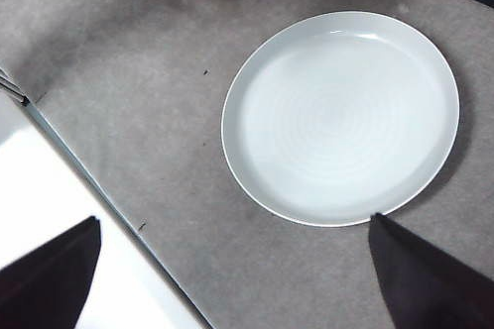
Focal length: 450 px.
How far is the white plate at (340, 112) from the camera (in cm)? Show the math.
Physical span ≈ 18.6 cm
Opposite edges: (227, 161), (452, 75)
Span in pixels = √((452 - 227)² + (161 - 75)²) = 241 px
Distance = focal length × physical span / span in pixels = 450 × 18.6 / 241 = 34.7 cm
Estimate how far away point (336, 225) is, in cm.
31.9
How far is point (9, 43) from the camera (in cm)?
58.9
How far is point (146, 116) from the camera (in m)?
0.450
